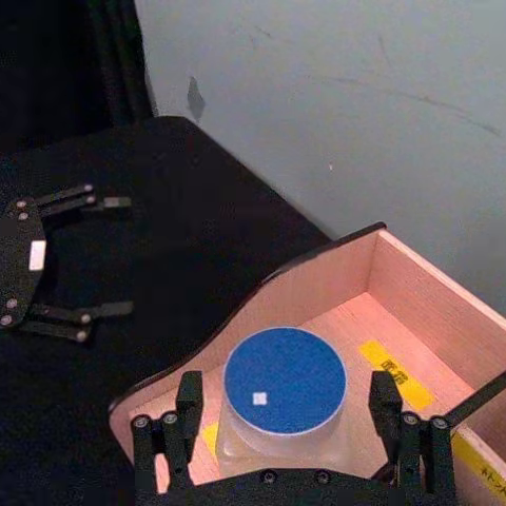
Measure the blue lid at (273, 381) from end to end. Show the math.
True span ≈ 4.9 cm
Endpoints: (225, 381), (345, 381)
Apparent span = 345 - 225 = 120 px
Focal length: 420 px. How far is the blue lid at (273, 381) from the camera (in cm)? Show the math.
Depth = focal length × true span / apparent span = 420 × 4.9 / 120 = 17.1 cm
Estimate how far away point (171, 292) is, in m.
0.413
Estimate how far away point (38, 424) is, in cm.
31.1
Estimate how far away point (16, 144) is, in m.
0.723
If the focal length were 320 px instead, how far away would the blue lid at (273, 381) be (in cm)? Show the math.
Depth = focal length × true span / apparent span = 320 × 4.9 / 120 = 13.1 cm
